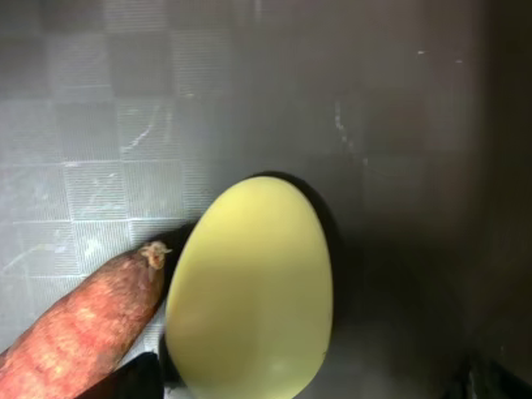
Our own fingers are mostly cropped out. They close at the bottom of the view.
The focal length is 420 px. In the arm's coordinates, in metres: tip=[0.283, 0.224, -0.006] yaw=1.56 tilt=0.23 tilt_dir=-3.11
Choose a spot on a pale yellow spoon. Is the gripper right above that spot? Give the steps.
Pale yellow spoon: at (248, 301)
Spot straight below the gripper: (300, 388)
Offset right in the image ≈ -0.010 m
Offset up in the image ≈ 0.024 m
Image right, in the arm's axes = (cos(yaw), sin(yaw)) = (cos(1.56), sin(1.56)) = (0.011, 1.000)
Image up, in the arm's axes = (-sin(yaw), cos(yaw)) = (-1.000, 0.011)
Move = offset right × image right + offset up × image up = -0.010 × (0.011, 1.000) + 0.024 × (-1.000, 0.011) = (-0.024, -0.010) m
New position = tip + move = (0.283, 0.224) + (-0.024, -0.010) = (0.259, 0.214) m
Length of the move = √((-0.024)² + (-0.010)²) = 0.026 m
Lined up (within 0.02 m)? 0.026 ≥ 0.02, so no
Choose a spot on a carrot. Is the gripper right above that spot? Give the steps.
Carrot: at (68, 351)
Spot straight below the gripper: (300, 388)
Offset right in the image ≈ -0.044 m
Offset up in the image ≈ 0.015 m
Image right, in the arm's axes = (cos(yaw), sin(yaw)) = (cos(1.56), sin(1.56)) = (0.011, 1.000)
Image up, in the arm's axes = (-sin(yaw), cos(yaw)) = (-1.000, 0.011)
Move = offset right × image right + offset up × image up = -0.044 × (0.011, 1.000) + 0.015 × (-1.000, 0.011) = (-0.015, -0.044) m
New position = tip + move = (0.283, 0.224) + (-0.015, -0.044) = (0.268, 0.180) m
Length of the move = √((-0.015)² + (-0.044)²) = 0.046 m
Lined up (within 0.02 m)? 0.046 ≥ 0.02, so no
